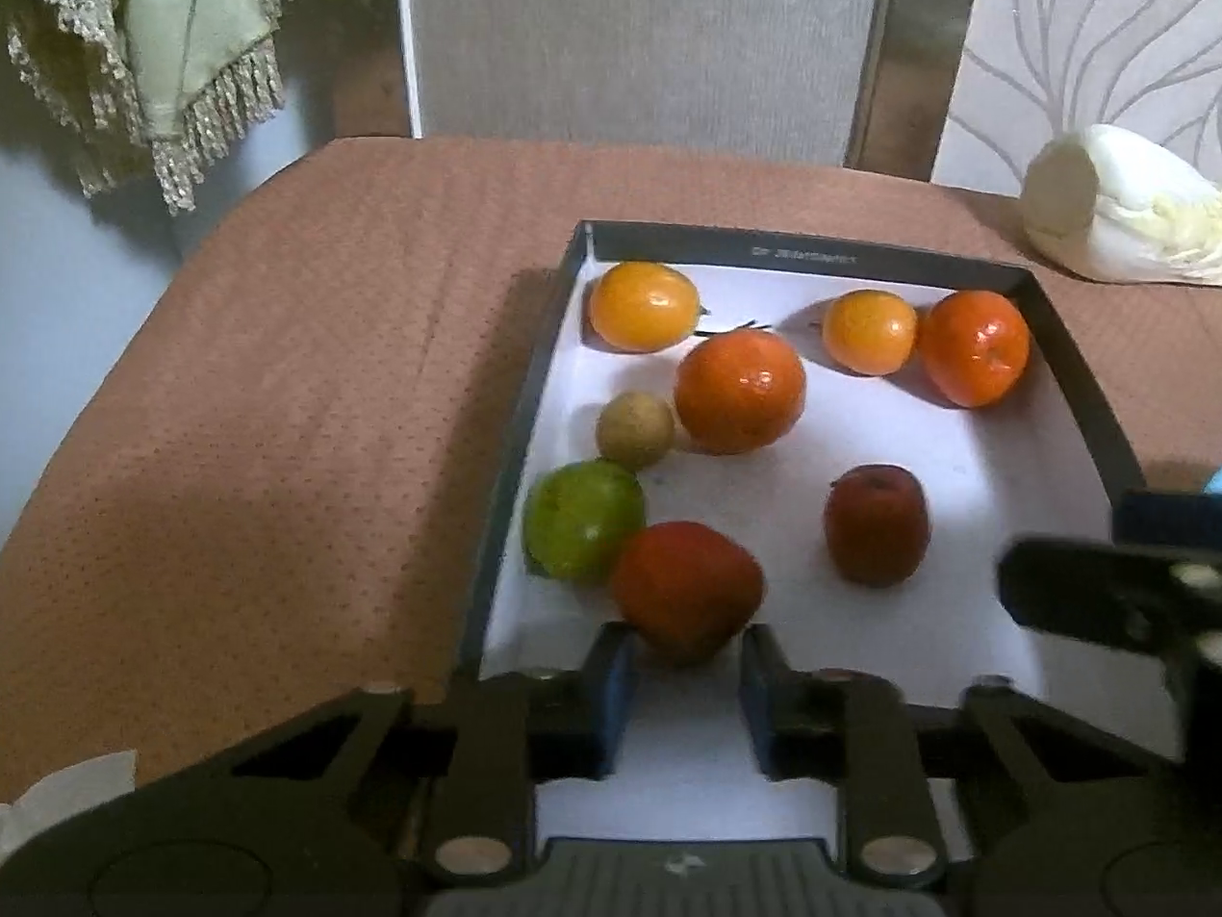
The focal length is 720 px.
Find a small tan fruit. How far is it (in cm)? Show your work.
Position in the image: (634, 429)
Edges: (600, 412), (673, 447)
Apparent size = √((673 - 600)² + (447 - 412)²) = 81 px
True size ≈ 2.3 cm
Distance from the camera = focal length × true size / apparent size = 720 × 2.3 / 81 = 20.4 cm
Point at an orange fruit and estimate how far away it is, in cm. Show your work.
Position in the image: (740, 391)
Edges: (674, 408), (805, 375)
Apparent size = √((805 - 674)² + (408 - 375)²) = 135 px
True size ≈ 4.0 cm
Distance from the camera = focal length × true size / apparent size = 720 × 4.0 / 135 = 21.3 cm
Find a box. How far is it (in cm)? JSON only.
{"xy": [1089, 410], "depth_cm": 20.5}
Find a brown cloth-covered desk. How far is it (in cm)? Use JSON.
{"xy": [257, 410], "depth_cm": 22.5}
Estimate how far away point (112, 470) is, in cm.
20.0
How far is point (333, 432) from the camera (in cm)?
22.1
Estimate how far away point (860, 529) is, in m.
0.181
